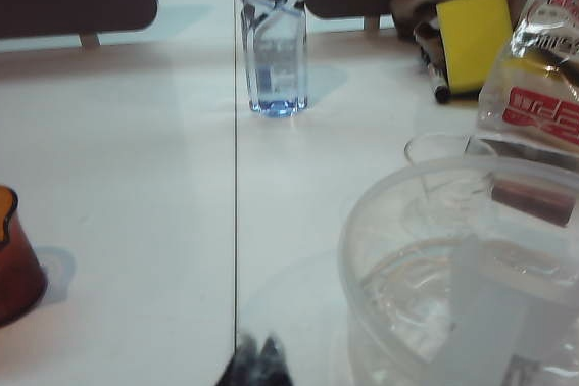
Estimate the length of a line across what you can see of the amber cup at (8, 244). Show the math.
Real size ≈ 7.6 cm
Edge pixels: (8, 188), (8, 322)
Size in pixels = 322 - 188 = 134 px
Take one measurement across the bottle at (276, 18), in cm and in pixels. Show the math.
Real size ≈ 5.8 cm
Edge pixels: (241, 20), (305, 17)
Size in pixels = sqrt((305 - 241)^2 + (20 - 17)^2) = 64 px
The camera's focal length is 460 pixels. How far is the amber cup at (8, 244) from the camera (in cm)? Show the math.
Depth = focal length * real size / size in pixels = 460 * 7.6 / 134 = 26.1 cm
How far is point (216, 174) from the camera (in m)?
0.386
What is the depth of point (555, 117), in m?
0.350
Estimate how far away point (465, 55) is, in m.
0.476
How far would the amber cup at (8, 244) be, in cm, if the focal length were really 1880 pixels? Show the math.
Depth = focal length * real size / size in pixels = 1880 * 7.6 / 134 = 106.6 cm
